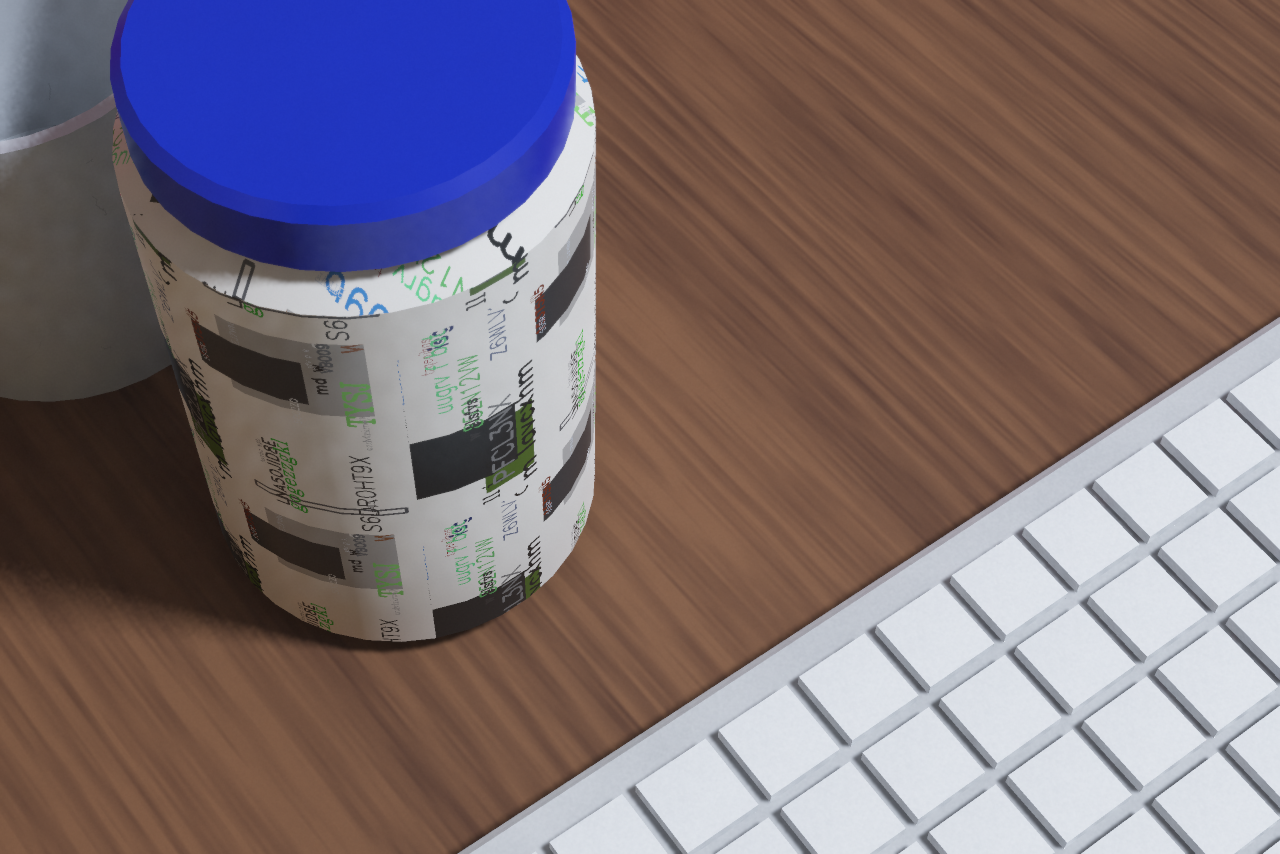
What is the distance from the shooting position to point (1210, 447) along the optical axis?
16.22 inches

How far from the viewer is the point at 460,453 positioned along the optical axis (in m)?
0.346

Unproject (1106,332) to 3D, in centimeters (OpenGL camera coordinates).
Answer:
(10.4, 2.1, -44.9)

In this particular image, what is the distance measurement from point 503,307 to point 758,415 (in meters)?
0.125

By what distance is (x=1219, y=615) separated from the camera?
15.51 inches

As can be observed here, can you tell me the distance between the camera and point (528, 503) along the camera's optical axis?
37.4 centimetres

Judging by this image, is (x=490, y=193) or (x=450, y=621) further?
(x=450, y=621)

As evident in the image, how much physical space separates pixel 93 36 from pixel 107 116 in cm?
8.1

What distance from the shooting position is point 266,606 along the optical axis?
1.335 feet

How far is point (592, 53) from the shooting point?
19.39 inches

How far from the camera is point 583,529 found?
41.8cm

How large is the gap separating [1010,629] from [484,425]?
11.4cm

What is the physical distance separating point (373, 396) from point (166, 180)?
49 millimetres

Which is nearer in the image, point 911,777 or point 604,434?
point 911,777

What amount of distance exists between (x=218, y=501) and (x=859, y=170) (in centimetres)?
17.5

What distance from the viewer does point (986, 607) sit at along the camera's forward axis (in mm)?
391

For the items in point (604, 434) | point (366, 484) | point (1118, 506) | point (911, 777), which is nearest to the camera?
point (366, 484)

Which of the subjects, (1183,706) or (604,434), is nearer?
(1183,706)

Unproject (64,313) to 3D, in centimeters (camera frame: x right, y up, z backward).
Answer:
(-11.7, 2.3, -41.0)

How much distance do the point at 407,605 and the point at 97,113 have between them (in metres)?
0.108

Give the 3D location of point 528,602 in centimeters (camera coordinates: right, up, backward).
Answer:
(-2.3, -3.5, -40.8)

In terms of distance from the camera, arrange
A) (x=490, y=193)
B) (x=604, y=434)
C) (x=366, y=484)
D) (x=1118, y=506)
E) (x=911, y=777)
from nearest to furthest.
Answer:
1. (x=490, y=193)
2. (x=366, y=484)
3. (x=911, y=777)
4. (x=1118, y=506)
5. (x=604, y=434)

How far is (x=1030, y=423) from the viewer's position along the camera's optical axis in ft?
1.427
